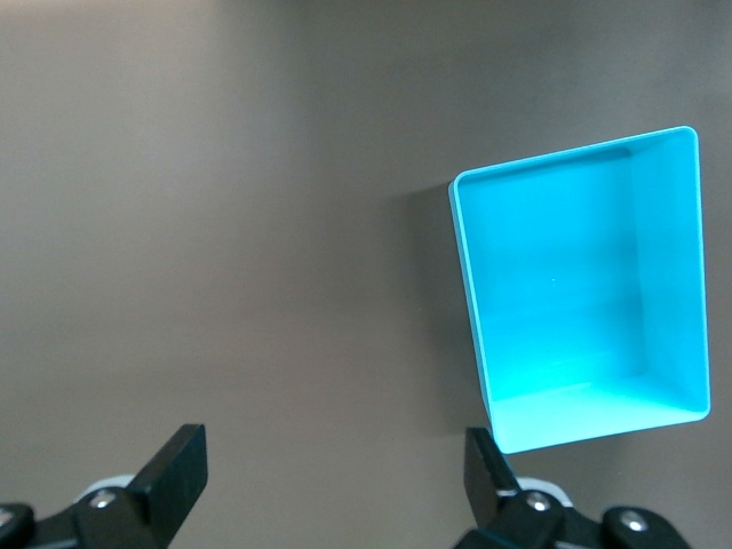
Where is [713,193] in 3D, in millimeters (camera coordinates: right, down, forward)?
(414, -99, 527)

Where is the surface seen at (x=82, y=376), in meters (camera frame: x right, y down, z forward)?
(-0.381, 0.134, 0.585)

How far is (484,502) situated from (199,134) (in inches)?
20.43

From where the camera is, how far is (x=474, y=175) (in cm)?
50.6

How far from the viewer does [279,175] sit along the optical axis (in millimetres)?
531

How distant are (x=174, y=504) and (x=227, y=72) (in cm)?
50.1

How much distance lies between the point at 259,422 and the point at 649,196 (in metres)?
0.560

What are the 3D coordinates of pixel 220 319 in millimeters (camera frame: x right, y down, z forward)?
(-191, 56, 567)

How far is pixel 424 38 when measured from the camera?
49.9cm

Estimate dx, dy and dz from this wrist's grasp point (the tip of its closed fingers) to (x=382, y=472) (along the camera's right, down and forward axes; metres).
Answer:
(0.030, 0.211, 0.443)

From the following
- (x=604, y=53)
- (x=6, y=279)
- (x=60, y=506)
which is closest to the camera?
(x=604, y=53)

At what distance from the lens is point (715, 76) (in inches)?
19.76

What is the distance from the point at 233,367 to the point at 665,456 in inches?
23.29

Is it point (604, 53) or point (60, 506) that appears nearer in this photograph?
point (604, 53)

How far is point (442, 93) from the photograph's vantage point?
20.07 inches

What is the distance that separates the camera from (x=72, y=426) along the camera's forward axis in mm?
598

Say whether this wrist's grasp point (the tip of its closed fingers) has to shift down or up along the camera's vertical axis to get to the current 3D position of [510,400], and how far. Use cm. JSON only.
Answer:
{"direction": "down", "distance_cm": 10.4}

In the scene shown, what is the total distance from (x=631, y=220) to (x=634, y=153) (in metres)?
0.079

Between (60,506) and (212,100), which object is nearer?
(212,100)

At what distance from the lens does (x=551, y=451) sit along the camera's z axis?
0.596 metres

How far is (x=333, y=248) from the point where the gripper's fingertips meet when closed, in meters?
0.397

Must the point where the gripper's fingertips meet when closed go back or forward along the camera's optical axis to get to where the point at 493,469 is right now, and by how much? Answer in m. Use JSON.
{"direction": "back", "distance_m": 0.045}

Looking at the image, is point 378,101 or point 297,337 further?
point 297,337

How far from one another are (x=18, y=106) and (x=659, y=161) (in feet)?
2.422

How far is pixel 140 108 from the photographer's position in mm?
520

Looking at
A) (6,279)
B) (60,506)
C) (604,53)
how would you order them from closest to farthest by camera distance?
(604,53), (6,279), (60,506)

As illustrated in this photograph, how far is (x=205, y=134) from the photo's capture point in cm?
52.4
